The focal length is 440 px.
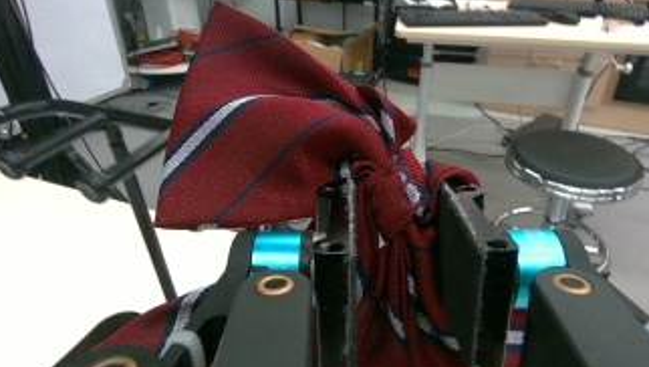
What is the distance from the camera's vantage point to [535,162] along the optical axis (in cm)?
101.5

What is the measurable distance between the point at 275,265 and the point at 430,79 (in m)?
1.671

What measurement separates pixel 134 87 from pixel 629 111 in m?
2.665

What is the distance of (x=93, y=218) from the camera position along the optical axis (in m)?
0.500

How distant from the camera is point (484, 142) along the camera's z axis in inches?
81.76

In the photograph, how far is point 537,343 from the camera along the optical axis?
2.51 inches

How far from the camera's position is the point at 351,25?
9.769ft

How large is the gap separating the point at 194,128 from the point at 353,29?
3.070 meters

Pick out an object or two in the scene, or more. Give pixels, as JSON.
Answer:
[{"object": "red striped bow tie", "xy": [267, 130]}]

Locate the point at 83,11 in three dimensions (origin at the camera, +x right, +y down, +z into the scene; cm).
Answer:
(-109.1, -78.3, 207.6)

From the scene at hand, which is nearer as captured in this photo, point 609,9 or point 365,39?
point 609,9

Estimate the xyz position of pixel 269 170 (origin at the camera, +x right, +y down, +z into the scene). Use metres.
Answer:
(-0.012, -0.003, 0.098)

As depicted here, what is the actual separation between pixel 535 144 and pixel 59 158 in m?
1.318

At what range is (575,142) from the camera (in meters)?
1.098

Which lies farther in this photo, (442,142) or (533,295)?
(442,142)

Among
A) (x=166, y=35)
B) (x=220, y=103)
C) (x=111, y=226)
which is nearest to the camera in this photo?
(x=220, y=103)

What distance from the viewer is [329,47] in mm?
2425

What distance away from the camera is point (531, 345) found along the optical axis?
6.6 centimetres
